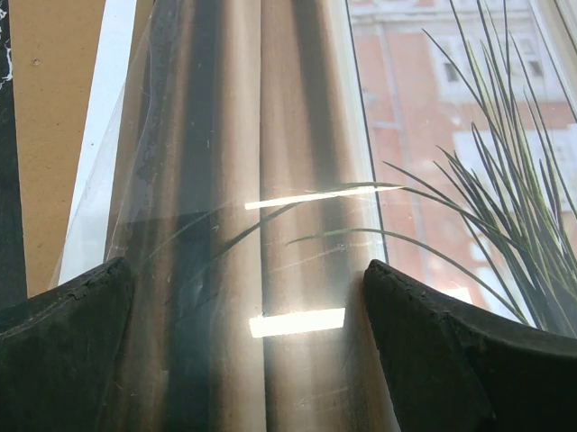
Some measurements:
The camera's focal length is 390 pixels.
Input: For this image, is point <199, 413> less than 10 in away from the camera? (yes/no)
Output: yes
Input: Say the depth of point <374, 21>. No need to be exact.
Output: 21 cm
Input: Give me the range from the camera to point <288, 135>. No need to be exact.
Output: 18 cm
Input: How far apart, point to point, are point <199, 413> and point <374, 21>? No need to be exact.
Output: 20 cm
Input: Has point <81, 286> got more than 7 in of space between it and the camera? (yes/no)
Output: no
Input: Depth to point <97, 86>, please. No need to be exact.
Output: 18 cm
